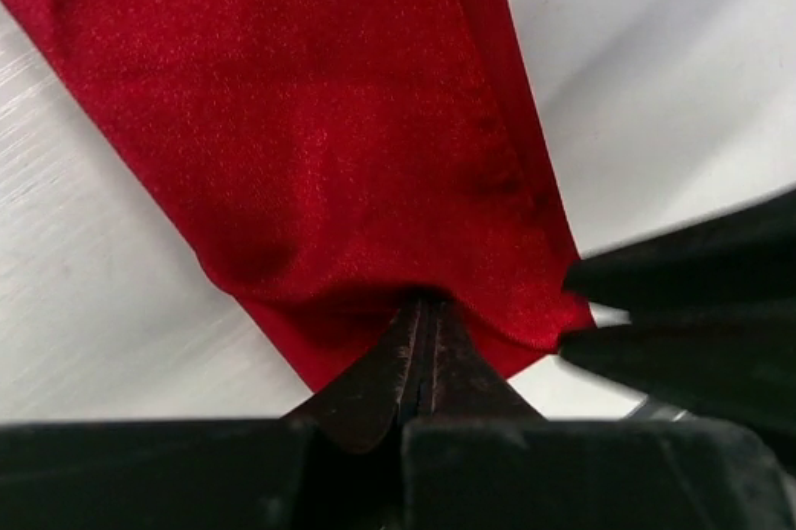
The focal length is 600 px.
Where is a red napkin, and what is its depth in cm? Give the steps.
Position in the image: (286, 43)
Endpoints: (120, 154), (517, 46)
Size in the image = √((517 − 120)² + (154 − 46)²) = 411 px
Real size ≈ 9.1 cm
Depth = focal length × real size ÷ size in the image = 600 × 9.1 ÷ 411 = 13.3 cm
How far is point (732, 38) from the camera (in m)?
0.202
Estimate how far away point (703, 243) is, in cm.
11.3
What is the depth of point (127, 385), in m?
0.145
